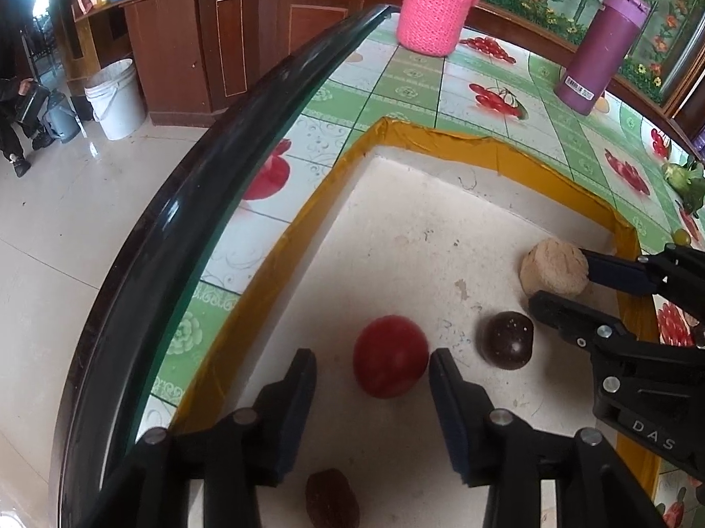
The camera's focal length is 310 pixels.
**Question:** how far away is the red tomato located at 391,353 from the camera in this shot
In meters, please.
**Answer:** Approximately 0.112 meters.

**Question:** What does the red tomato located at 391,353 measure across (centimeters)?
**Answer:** Approximately 3.2 centimeters.

